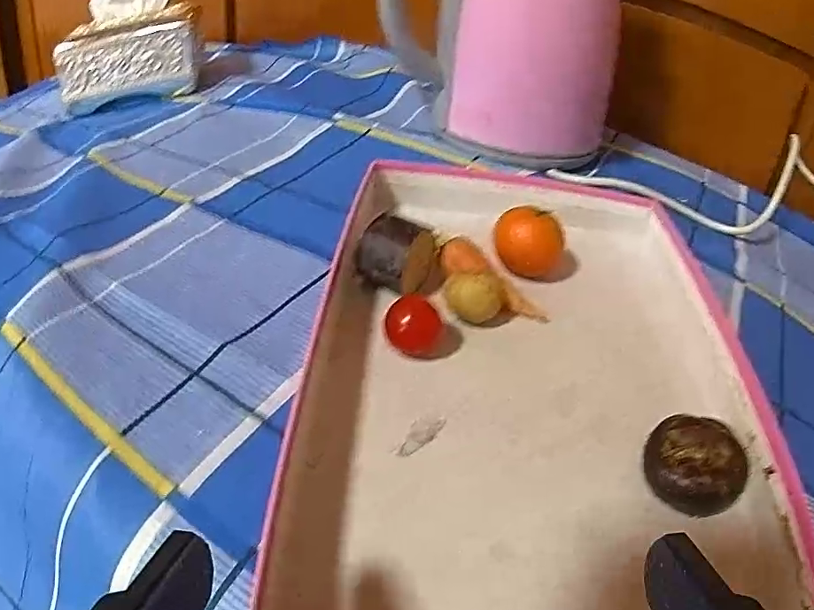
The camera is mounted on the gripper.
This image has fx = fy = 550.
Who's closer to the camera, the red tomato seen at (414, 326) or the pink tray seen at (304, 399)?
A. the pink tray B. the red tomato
A
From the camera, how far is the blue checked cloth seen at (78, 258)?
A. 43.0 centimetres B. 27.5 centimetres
B
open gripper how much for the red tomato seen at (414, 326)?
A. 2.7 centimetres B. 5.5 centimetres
A
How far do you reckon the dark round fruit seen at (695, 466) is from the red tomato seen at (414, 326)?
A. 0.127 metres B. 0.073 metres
A
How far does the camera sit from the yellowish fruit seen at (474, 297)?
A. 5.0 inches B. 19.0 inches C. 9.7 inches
C
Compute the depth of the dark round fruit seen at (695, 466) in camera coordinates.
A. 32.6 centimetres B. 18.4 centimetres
B
